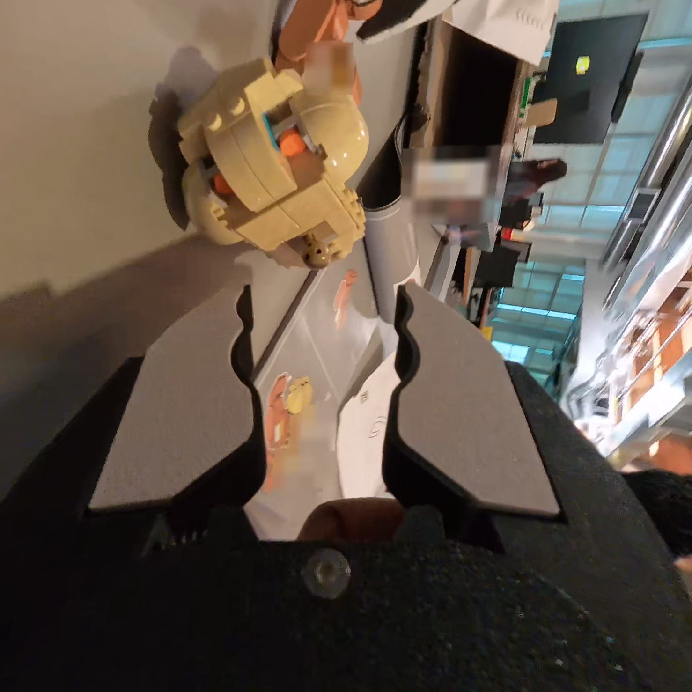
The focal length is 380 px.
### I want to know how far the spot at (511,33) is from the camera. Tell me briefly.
About 339 millimeters from the camera.

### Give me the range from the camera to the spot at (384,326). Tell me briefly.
Approximately 404 millimeters.

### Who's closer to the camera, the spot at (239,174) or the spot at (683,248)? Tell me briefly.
The spot at (239,174).

